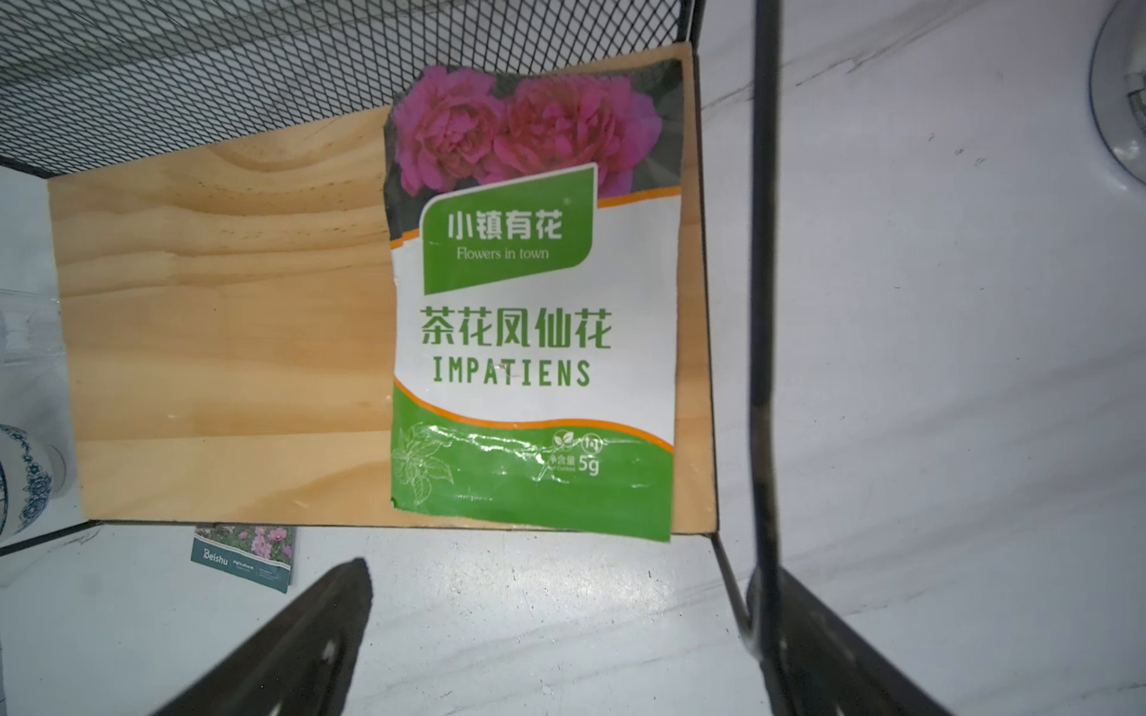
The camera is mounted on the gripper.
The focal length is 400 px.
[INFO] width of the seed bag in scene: 99 mm.
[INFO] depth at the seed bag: 136 mm.
